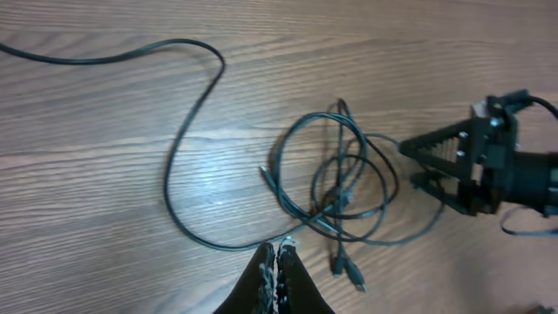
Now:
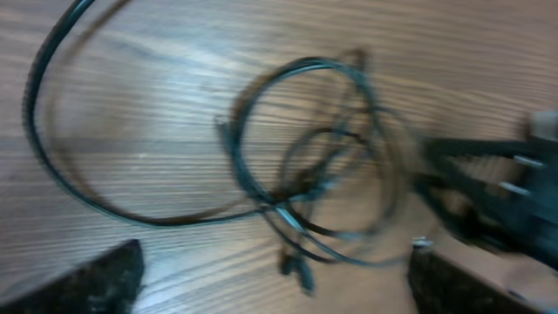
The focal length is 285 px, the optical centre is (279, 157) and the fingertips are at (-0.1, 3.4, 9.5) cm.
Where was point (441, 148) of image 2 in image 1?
[414, 145]
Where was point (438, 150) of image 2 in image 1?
[412, 147]
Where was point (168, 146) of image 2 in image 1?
[234, 193]
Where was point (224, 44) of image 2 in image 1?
[251, 122]
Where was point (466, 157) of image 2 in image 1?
[433, 145]
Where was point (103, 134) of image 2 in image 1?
[194, 194]
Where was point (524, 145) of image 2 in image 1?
[459, 125]
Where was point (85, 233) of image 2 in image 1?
[194, 262]
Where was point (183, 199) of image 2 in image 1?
[251, 227]
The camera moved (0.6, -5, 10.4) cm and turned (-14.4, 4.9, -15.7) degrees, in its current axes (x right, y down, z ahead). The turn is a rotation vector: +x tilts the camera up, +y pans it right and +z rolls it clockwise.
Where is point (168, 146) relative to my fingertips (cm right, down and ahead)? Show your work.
Match in image 1: (234, 193)
Lens distortion: small
Corrected for the turn = (234, 193) rotated by (14.4, -4.9, 15.7) degrees = (210, 105)
Parallax in x = 210 - 168 = 42 px
Pixels from centre = 210 - 279 = -69 px
Depth = (focal length · move right - pixels from centre · move ahead) / parallax = (285 · 0.6 - (-69) · 10.4) / 42 = (171 - (-717.6)) / 42 = 888.6 / 42 = 21.2 cm
Right of the camera = (x - centre x) · depth / focal length = (168 - 279) · 21.2 / 285 = -8.3 cm
Down from the camera = (y - centre y) · depth / focal length = (146 - 157) · 21.2 / 285 = -0.8 cm
Offset = (right, down, depth) - fingertips = (-8.3, -0.8, 21.2) - (-0.1, 3.4, 9.5) = (-8.2, -4.2, 11.7) cm
Between the fingers? no
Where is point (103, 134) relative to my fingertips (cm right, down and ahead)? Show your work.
Match in image 1: (194, 194)
Lens distortion: small
Corrected for the turn = (194, 194) rotated by (14.4, -4.9, 15.7) degrees = (169, 94)
Parallax in x = 169 - 103 = 66 px
Pixels from centre = 169 - 279 = -110 px
Depth = (focal length · move right - pixels from centre · move ahead) / parallax = (285 · 0.6 - (-110) · 10.4) / 66 = (171 - (-1144)) / 66 = 1315 / 66 = 19.9 cm
Right of the camera ≈ -12.5 cm
Down from the camera ≈ -1.6 cm
Offset = (right, down, depth) - fingertips = (-12.5, -1.6, 19.9) - (-0.1, 3.4, 9.5) = (-12.4, -5.0, 10.4) cm
Between the fingers? no
